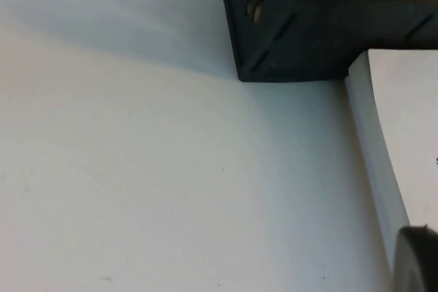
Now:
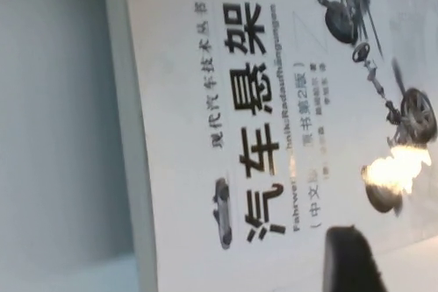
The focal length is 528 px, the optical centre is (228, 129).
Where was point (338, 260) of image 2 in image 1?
on the gripper
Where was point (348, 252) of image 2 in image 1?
on the gripper
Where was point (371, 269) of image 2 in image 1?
on the gripper
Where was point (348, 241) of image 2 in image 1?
on the gripper
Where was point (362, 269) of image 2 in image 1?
on the gripper
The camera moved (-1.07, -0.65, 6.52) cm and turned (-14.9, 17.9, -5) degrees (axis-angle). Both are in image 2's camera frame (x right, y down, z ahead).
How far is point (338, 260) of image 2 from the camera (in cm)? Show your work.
Match in image 1: it moves with the camera, so can't triangulate
Depth ≈ 9.4 cm
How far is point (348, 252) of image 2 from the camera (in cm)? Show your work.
Match in image 1: it moves with the camera, so can't triangulate
Depth ≈ 9.7 cm
